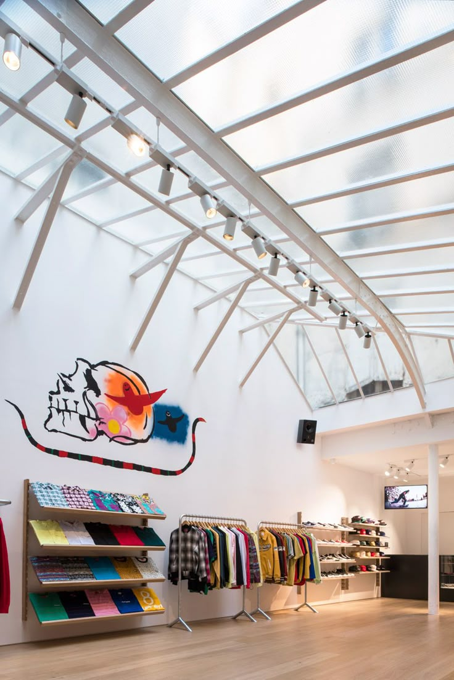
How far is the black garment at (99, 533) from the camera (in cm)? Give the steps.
Endpoints: (84, 523), (118, 544)
Physical span: about 44.1 cm
Span in the image = sqrt((118 - 84)^2 + (544 - 523)^2) = 40 px
Focal length: about 600 px
Distance = focal length * physical span / span in the image = 600 * 44.1 / 40 = 661.5 cm
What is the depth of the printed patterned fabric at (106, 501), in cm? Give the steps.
Endpoints: (87, 491), (121, 511)
Physical span: about 43.8 cm
Span in the image = sqrt((121 - 87)^2 + (511 - 491)^2) = 39 px
Distance = focal length * physical span / span in the image = 600 * 43.8 / 39 = 673.8 cm
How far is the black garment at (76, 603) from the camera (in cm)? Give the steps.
Endpoints: (57, 593), (94, 615)
Physical span: about 44.4 cm
Span in the image = sqrt((94 - 57)^2 + (615 - 593)^2) = 43 px
Distance = focal length * physical span / span in the image = 600 * 44.4 / 43 = 619.5 cm
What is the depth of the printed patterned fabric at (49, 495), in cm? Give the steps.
Endpoints: (30, 484), (68, 507)
Physical span: about 45.6 cm
Span in the image = sqrt((68 - 30)^2 + (507 - 484)^2) = 44 px
Distance = focal length * physical span / span in the image = 600 * 45.6 / 44 = 621.8 cm
